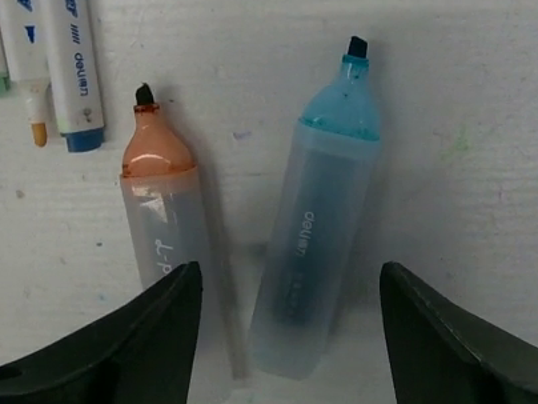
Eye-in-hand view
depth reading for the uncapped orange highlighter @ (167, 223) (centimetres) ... 15.3
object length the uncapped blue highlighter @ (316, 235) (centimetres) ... 10.3
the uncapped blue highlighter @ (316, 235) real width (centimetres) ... 2.3
